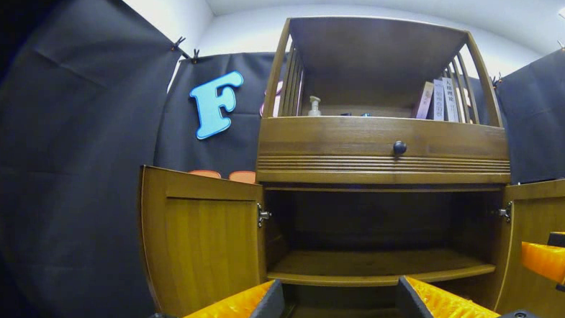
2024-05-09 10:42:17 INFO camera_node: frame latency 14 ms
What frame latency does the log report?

14 ms

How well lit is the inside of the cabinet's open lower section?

It is quite dark and shadowy in there.

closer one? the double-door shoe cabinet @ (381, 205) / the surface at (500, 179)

the surface at (500, 179)

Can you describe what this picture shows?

A wooden cabinet with its two lower doors open stands in front of dark curtains, with a blue letter hanging to the left and orange gripper fingers at the bottom edge.

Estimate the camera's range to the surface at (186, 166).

91.8 cm

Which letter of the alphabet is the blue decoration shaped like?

F

